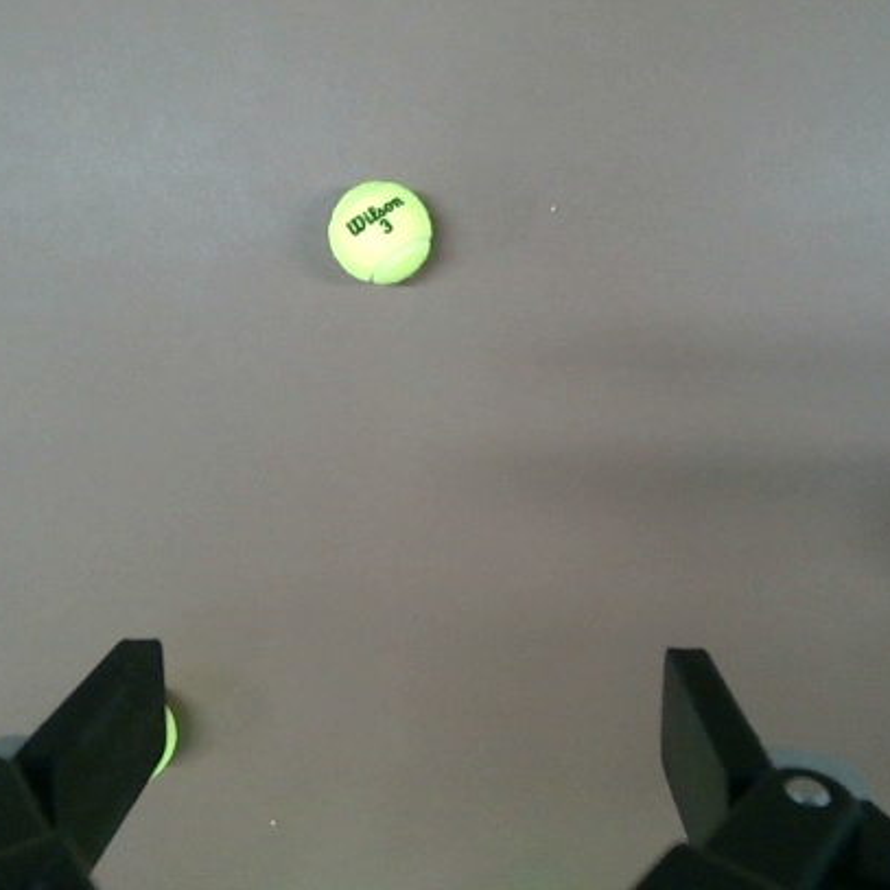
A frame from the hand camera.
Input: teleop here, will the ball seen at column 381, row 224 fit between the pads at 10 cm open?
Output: Yes
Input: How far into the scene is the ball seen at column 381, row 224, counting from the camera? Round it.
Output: Approx. 55 cm
